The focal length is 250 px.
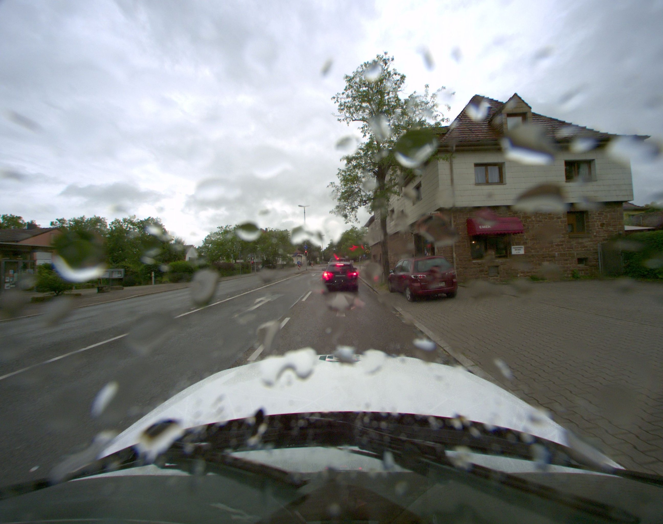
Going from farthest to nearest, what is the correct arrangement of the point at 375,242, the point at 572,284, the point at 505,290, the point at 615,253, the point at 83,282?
the point at 375,242 → the point at 83,282 → the point at 615,253 → the point at 572,284 → the point at 505,290

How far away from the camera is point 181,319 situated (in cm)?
689

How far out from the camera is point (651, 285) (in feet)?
29.2

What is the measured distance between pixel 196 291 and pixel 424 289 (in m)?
13.0

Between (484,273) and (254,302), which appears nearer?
(254,302)

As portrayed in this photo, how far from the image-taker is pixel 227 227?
6159cm

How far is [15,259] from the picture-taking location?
21.1m

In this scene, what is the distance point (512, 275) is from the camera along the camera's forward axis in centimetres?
1232

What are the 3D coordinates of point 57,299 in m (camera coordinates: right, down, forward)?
(-14.65, 2.03, 13.05)

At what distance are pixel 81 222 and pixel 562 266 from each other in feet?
278

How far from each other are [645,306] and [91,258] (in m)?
38.8

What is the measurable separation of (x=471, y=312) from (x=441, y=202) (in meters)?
7.43

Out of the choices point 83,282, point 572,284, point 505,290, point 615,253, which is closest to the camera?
point 505,290

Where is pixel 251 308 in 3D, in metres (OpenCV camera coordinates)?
(-2.78, 1.56, 8.14)

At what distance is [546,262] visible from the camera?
40.9 ft

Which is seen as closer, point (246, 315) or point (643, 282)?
point (246, 315)

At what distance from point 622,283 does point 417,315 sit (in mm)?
9758

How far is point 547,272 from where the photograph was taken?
12451 millimetres

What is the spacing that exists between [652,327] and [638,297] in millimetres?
3818

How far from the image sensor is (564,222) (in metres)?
12.6

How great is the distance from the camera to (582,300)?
669 centimetres

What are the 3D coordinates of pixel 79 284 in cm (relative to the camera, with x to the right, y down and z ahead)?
(-1477, 137, 1427)

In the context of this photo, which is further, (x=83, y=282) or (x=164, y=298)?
(x=83, y=282)
